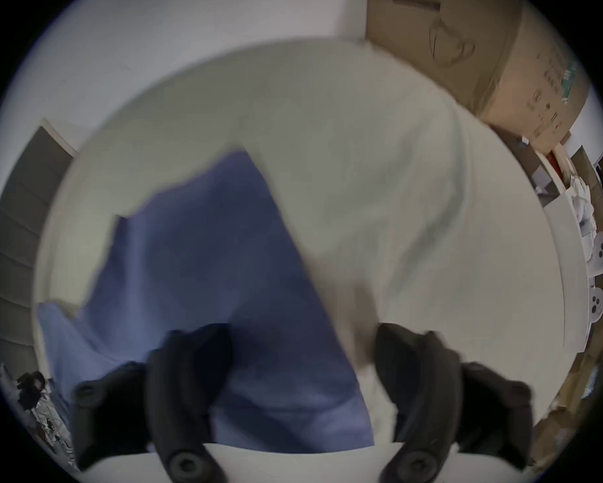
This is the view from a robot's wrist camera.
What's the camera depth reading for the spot at pixel (180, 374)? Give it in meters. Leave out the unit. 0.050
Estimate the distance between the camera and the spot at pixel (401, 157). Give it in meters. Leave out the unit. 0.142
What is the Euclidean distance between the spot at pixel (180, 374) and the spot at pixel (344, 376)? Give it in meters. Leave out the unit. 0.085
Estimate how far the spot at pixel (239, 253) lies from the spot at pixel (375, 388) in the physical scene. Give it in meters. Leave out the unit. 0.122
How much distance separates the camera from the spot at pixel (194, 198)? Give it in meters. Leave out the unit. 0.137
Is it the case that the spot at pixel (239, 253) lies farther from the camera than the spot at pixel (344, 376)? Answer yes or no. Yes.
